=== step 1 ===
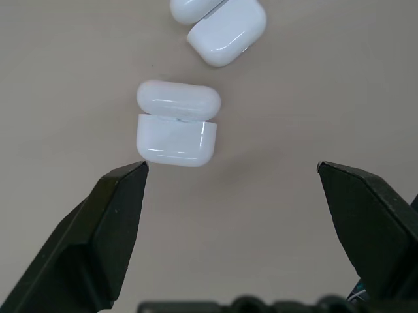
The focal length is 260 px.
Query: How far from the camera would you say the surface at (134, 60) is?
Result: 16.6 cm
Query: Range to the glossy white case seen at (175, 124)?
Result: 14.4 cm
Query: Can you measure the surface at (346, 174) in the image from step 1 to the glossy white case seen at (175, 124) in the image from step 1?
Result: 9.1 cm
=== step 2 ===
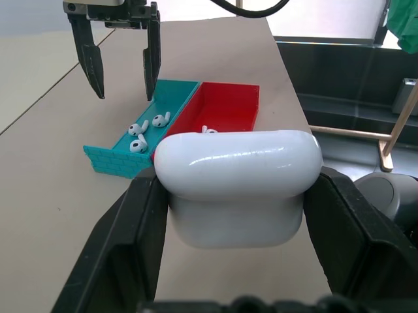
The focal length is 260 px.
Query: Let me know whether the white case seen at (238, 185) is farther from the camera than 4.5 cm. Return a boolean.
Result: True
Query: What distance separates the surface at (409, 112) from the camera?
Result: 112.8 cm
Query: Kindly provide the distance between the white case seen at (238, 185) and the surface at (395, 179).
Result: 35.8 cm
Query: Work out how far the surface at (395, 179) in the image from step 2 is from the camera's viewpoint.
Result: 33.8 cm
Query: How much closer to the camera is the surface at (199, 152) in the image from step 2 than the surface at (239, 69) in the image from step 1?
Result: 9.0 cm
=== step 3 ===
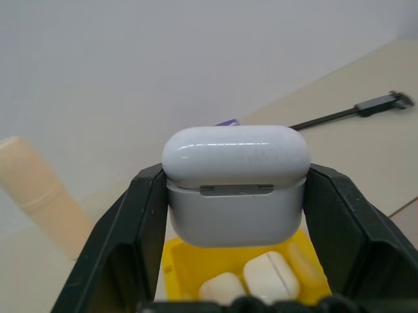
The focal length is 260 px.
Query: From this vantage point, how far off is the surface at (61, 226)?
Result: 36.4 cm
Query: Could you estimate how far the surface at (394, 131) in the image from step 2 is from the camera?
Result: 121.9 cm
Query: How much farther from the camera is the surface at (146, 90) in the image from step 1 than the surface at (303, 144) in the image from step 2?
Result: 5.8 cm
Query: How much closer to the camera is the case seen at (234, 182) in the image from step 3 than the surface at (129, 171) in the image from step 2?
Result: 16.0 cm
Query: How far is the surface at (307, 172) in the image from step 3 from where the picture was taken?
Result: 8.5 cm
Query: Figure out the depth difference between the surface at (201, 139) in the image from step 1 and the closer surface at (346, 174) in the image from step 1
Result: 6.3 cm
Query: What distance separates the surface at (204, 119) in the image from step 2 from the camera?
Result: 31.3 cm
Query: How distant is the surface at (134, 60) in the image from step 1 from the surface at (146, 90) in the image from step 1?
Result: 4.5 cm
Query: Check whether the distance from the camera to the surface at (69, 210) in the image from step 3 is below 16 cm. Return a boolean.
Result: False
